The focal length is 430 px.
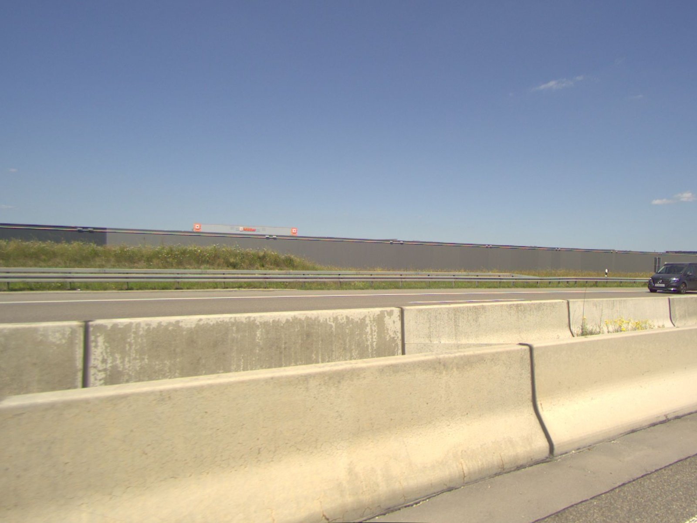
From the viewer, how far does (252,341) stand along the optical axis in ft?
15.7

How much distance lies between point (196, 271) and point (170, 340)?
1654cm

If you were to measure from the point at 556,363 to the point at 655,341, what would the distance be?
5.64 feet

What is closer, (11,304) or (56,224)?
(11,304)

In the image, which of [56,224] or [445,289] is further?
[56,224]

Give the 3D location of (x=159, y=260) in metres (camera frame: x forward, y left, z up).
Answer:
(22.43, 9.52, 0.04)

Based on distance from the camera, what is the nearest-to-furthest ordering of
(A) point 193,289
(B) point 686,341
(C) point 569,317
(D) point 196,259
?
(B) point 686,341
(C) point 569,317
(A) point 193,289
(D) point 196,259

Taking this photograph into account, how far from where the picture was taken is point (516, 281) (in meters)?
29.2

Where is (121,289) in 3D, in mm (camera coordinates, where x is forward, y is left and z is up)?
(18463, 9329, -1102)

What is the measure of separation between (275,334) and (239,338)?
39cm

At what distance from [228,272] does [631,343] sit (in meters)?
18.7

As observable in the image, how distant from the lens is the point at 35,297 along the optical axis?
48.3 ft

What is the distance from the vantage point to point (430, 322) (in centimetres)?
592

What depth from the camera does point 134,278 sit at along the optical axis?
63.1 feet

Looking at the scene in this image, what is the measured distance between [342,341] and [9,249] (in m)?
21.2

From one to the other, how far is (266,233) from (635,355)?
6345 centimetres

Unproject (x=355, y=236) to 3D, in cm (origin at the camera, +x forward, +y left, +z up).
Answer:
(7250, -127, 403)

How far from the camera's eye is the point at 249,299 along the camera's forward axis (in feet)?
47.5

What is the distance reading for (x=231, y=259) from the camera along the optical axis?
23919mm

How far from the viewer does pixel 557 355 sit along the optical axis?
3691 mm

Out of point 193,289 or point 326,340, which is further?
point 193,289

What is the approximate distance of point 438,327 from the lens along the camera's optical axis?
5.97 meters

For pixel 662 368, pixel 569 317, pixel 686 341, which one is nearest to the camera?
pixel 662 368
